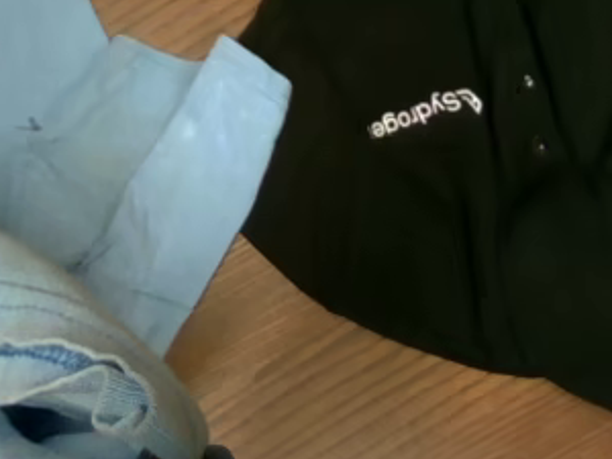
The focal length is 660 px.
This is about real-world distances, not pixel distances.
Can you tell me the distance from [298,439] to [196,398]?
0.067 m

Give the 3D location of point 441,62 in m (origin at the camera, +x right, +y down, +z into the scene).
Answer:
(0.079, -0.100, 0.420)

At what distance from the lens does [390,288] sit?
0.414m

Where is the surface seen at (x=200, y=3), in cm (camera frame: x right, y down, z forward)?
(-6.7, -14.4, 41.7)

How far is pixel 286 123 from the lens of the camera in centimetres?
41.1

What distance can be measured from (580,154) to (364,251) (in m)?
0.138

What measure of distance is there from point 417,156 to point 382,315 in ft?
0.321

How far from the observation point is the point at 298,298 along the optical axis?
415 mm

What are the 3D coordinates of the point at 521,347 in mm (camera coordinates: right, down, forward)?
(124, 70, 419)

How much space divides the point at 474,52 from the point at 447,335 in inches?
6.74

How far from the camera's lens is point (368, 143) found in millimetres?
414

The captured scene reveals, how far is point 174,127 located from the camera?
399 mm

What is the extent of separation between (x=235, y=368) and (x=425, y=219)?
146 millimetres

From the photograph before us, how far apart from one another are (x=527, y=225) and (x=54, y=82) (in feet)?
0.987

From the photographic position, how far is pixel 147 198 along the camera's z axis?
0.397 metres

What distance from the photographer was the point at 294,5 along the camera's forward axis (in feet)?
1.360

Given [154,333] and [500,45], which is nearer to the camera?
[154,333]

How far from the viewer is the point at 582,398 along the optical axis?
433 millimetres

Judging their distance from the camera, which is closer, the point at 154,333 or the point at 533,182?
the point at 154,333

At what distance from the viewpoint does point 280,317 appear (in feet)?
1.353
